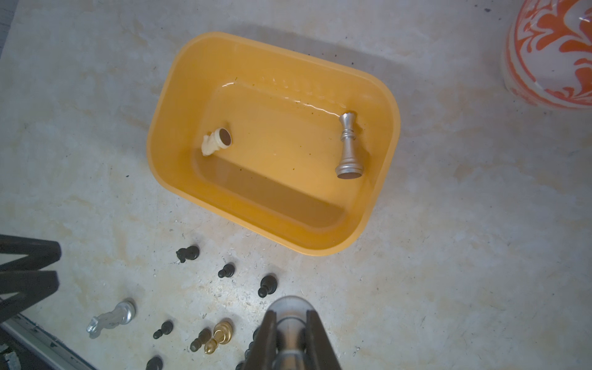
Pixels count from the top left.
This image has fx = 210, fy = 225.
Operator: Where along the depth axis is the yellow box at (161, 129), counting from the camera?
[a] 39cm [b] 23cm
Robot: [b] 23cm
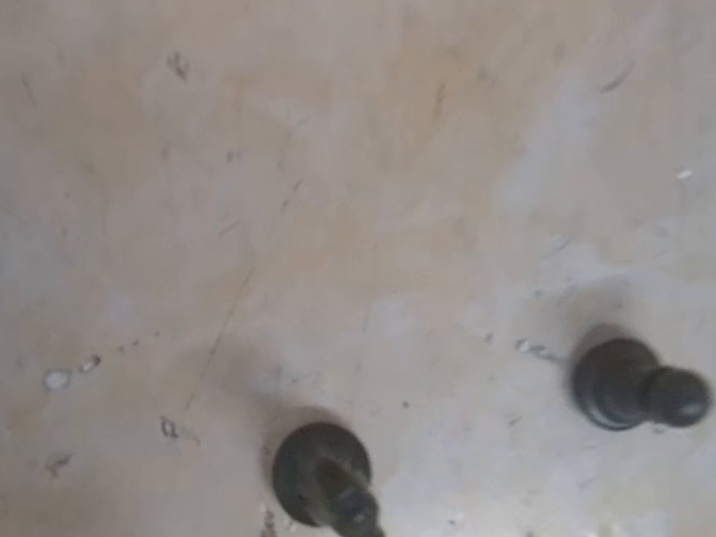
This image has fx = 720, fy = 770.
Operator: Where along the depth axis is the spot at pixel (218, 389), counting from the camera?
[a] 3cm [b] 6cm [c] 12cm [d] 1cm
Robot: [c] 12cm
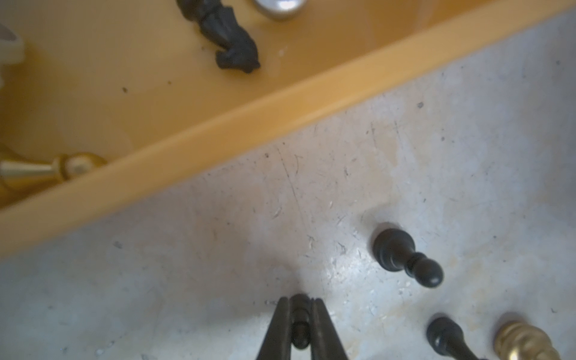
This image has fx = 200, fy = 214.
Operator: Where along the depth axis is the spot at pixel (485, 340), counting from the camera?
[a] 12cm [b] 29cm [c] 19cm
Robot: [a] 12cm
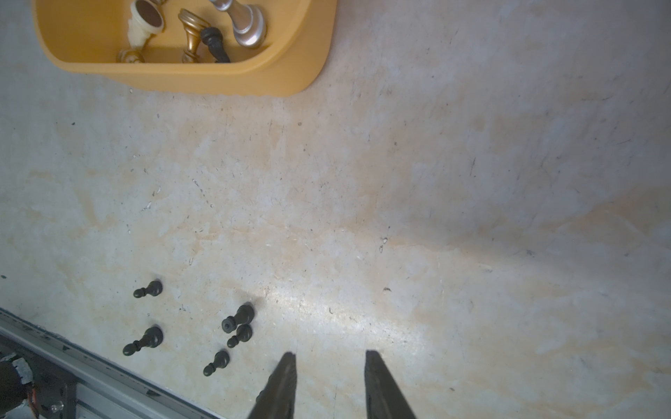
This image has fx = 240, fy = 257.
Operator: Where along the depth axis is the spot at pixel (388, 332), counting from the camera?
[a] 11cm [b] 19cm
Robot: [b] 19cm
